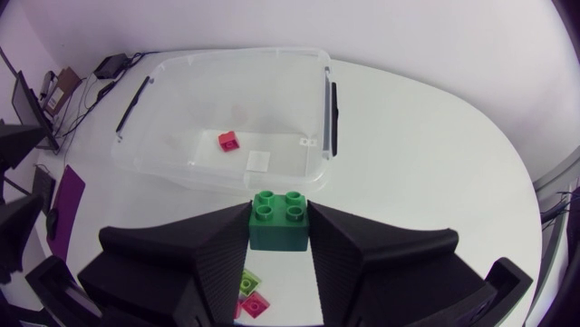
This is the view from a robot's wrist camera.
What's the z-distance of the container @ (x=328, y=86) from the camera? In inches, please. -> 9.1 inches
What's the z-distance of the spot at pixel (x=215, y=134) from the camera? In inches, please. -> 16.5 inches
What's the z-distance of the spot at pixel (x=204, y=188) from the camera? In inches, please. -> 13.9 inches
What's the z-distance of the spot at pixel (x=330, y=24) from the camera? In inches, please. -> 16.4 inches
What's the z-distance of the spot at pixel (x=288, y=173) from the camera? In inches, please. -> 14.2 inches
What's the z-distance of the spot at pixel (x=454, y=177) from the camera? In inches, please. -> 12.2 inches
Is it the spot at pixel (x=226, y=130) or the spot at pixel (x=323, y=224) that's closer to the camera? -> the spot at pixel (x=323, y=224)
